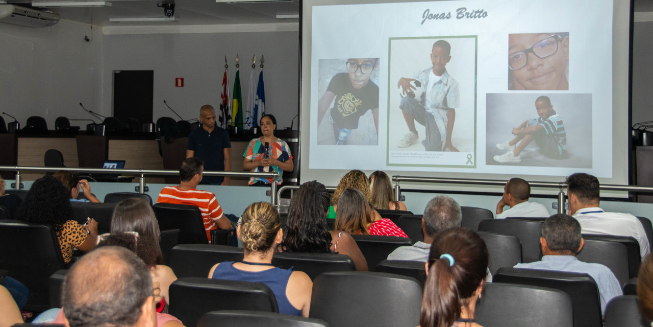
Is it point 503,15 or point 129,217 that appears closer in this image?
point 129,217

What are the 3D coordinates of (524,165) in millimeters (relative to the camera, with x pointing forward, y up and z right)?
(5105, -18, 1943)

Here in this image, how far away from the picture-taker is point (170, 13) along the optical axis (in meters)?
9.34

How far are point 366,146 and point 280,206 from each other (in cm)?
130

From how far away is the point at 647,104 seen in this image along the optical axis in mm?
9258

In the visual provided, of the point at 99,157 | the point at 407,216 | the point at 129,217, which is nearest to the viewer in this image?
the point at 129,217

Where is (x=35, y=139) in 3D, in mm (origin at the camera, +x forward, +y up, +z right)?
(8031, 366, -4489)

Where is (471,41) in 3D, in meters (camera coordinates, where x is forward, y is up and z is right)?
(5.19, 1.22, 1.45)

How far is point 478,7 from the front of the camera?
5.18 metres

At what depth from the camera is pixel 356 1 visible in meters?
5.49

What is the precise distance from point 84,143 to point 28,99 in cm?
335

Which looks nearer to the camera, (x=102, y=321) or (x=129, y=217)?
(x=102, y=321)

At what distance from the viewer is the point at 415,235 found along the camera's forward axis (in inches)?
135

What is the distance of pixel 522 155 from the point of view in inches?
201

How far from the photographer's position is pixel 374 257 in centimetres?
275

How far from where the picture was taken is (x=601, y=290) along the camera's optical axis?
7.32 ft

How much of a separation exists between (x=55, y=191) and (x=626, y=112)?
475 centimetres

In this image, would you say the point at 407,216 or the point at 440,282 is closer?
the point at 440,282

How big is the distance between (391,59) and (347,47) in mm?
486

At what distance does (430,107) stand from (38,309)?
3853mm

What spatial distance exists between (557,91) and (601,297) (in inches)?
126

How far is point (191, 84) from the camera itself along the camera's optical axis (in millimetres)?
11438

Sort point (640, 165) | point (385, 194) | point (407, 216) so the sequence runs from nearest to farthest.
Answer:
point (407, 216)
point (385, 194)
point (640, 165)
